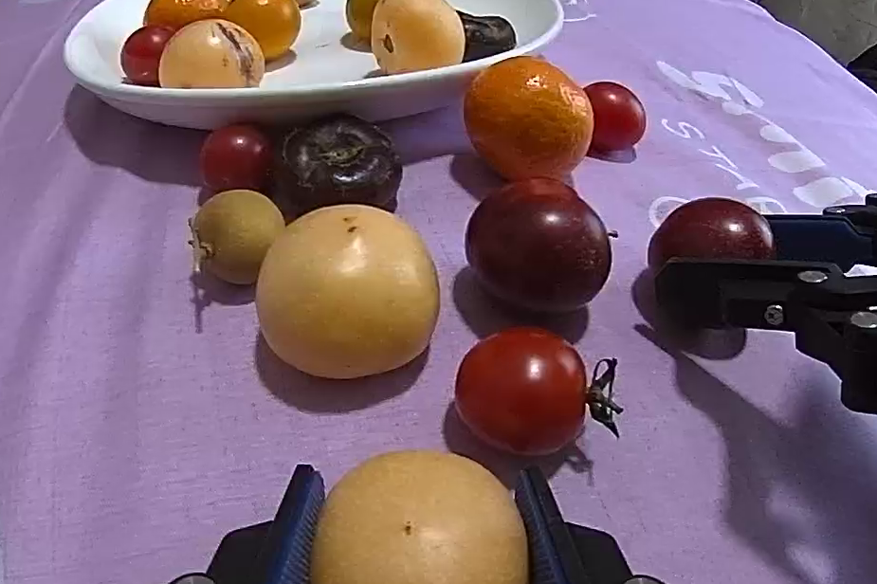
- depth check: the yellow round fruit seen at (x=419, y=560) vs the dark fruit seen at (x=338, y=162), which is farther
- the dark fruit
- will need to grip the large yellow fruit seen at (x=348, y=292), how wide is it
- around 0.045 m
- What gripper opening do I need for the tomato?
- around 0.038 m
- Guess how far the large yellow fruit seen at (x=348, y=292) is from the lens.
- around 0.129 m
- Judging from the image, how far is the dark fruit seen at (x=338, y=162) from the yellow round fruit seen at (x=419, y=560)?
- around 0.130 m
